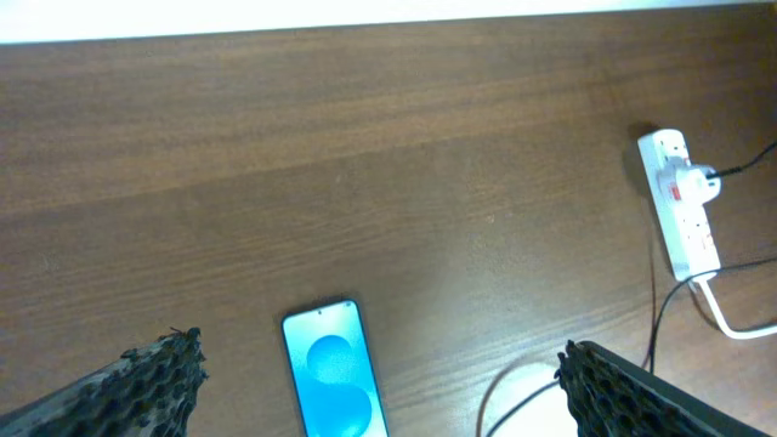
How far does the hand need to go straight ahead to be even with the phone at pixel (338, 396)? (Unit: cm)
18.9 centimetres

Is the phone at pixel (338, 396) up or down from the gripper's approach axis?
down

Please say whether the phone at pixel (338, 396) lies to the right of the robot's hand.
no

